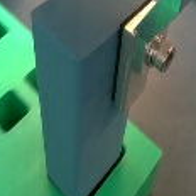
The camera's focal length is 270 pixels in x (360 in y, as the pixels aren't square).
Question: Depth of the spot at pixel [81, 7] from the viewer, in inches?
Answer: Looks like 4.8 in.

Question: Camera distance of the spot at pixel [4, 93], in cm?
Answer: Its depth is about 22.6 cm.

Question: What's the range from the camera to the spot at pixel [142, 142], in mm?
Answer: Somewhere near 206 mm.

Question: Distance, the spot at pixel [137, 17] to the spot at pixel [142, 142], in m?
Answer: Roughly 0.103 m.

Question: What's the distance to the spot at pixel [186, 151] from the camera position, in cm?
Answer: Somewhere near 26.2 cm.

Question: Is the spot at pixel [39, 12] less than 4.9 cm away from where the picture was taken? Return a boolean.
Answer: False

